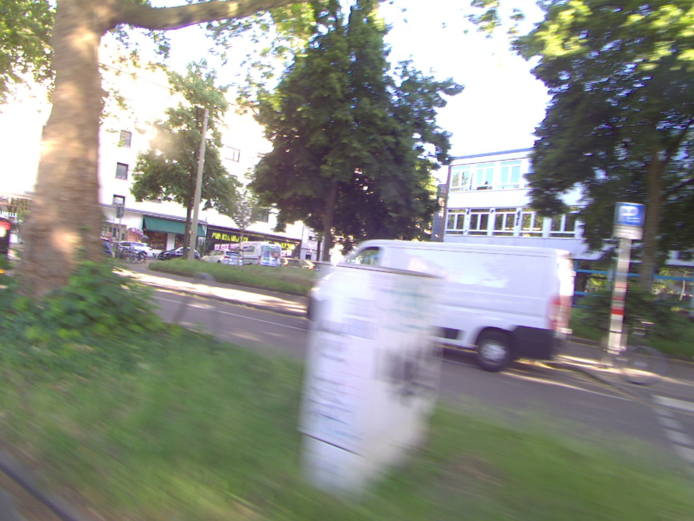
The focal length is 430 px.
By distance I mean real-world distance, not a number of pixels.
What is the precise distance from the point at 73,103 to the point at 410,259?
5837 mm

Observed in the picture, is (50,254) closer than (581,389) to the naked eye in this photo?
Yes

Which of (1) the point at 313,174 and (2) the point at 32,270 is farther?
(1) the point at 313,174

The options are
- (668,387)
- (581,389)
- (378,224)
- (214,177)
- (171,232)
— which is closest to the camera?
(581,389)

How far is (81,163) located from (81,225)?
750mm

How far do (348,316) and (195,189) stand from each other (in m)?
29.6

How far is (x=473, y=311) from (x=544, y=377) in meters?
1.63

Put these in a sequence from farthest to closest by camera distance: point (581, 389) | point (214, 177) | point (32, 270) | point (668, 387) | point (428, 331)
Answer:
point (214, 177) → point (668, 387) → point (581, 389) → point (32, 270) → point (428, 331)

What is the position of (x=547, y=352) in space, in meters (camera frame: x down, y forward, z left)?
(1.44, 6.94, -3.28)

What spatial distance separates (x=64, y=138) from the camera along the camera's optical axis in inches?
207

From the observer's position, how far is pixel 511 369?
7.84 meters

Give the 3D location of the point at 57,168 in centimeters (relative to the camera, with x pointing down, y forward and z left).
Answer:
(-106, 520, 350)

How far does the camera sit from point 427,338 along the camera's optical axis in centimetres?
328

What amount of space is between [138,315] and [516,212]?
3345 cm

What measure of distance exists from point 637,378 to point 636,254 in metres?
10.00

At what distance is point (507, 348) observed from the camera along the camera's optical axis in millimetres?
7273

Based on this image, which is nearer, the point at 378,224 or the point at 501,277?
the point at 501,277

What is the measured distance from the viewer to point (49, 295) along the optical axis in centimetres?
501

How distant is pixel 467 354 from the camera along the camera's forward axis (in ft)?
30.1

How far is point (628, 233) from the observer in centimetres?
833

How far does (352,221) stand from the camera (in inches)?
846

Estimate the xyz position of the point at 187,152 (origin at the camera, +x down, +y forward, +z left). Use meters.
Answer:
(-6.70, 27.94, 10.33)

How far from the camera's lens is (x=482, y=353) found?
7.54 metres
